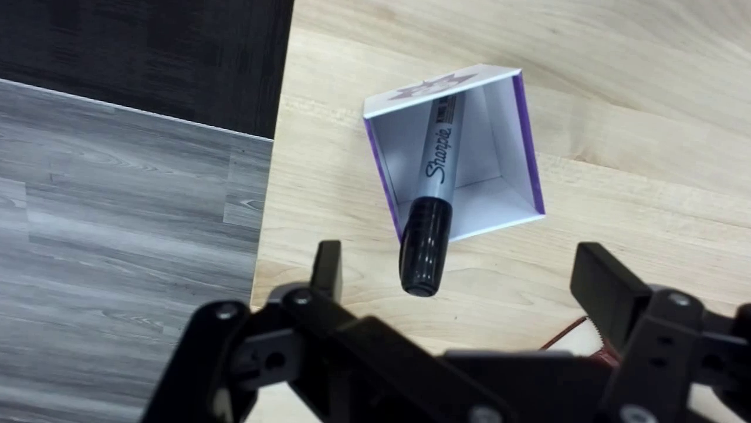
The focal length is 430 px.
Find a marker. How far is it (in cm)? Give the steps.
Position in the image: (429, 222)
Edge pixels: (416, 190), (452, 196)
Apparent size = sqrt((452 - 416)^2 + (196 - 190)^2) = 36 px
Actual size ≈ 1.9 cm
Depth = focal length * actual size / apparent size = 430 * 1.9 / 36 = 22.7 cm
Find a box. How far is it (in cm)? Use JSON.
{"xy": [496, 203], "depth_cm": 26.2}
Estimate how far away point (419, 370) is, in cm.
8.2
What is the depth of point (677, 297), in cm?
11.7
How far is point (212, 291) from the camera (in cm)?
130.8
